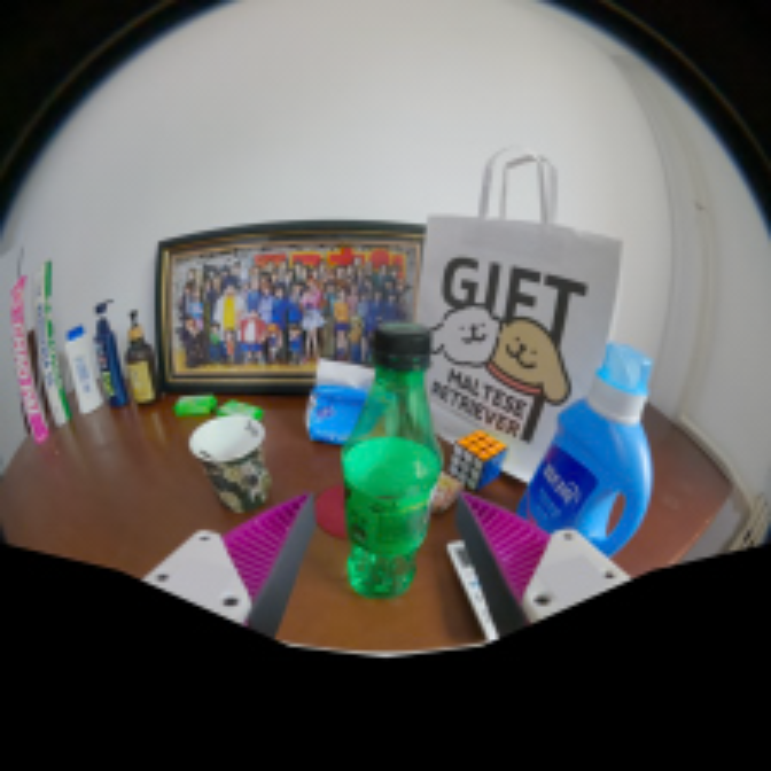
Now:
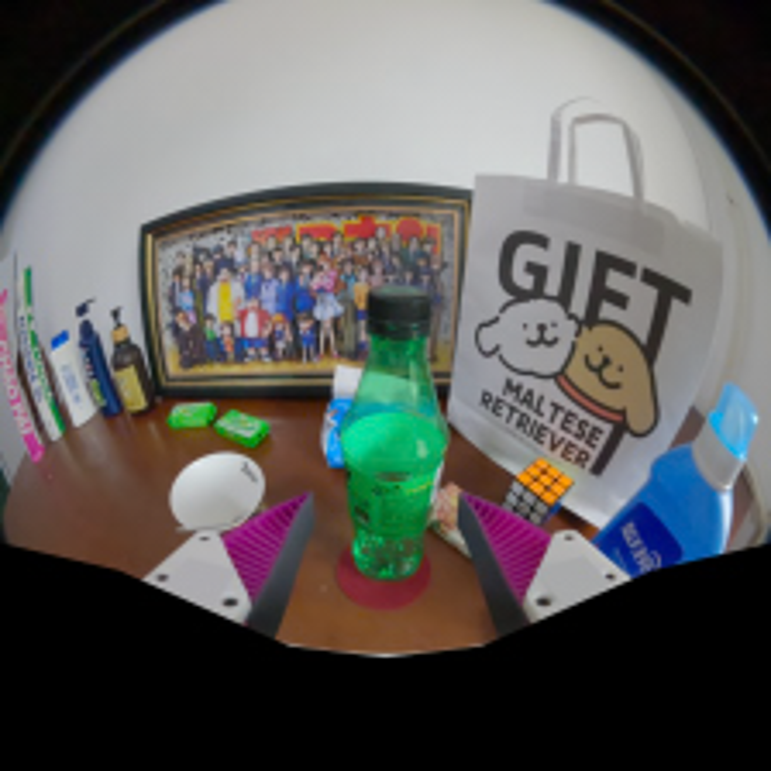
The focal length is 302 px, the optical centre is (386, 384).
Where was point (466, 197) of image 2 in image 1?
[424, 232]
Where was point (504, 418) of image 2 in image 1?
[449, 401]
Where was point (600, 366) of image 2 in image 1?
[518, 352]
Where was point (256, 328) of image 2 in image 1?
[254, 335]
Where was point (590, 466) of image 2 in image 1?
[520, 434]
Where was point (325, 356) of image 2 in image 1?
[309, 359]
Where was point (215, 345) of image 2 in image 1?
[218, 348]
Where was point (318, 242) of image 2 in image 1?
[307, 267]
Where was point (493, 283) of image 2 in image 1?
[438, 298]
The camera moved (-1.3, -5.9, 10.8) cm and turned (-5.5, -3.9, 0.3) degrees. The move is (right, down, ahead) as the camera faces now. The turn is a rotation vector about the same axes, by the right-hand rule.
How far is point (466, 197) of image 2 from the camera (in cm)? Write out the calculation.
Match in image 1: (424, 232)
Lens distortion: too large to triangulate
Depth ≈ 39.6 cm
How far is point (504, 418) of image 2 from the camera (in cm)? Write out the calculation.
Match in image 1: (449, 401)
Lens distortion: small
With the camera's turn undone = (449, 401) rotated by (5.5, 3.9, -0.3) degrees = (471, 372)
Shift in y = 372 - 418 = -46 px
Pixels from centre = 372 - 384 = -12 px
Depth = (focal length * move down - pixels from centre * move ahead) / shift = (302 * (-5.9) - (-12) * 10.8) / (-46) = (-1781.8 - (-129.6)) / (-46) = -1652.2 / (-46) = 35.9 cm
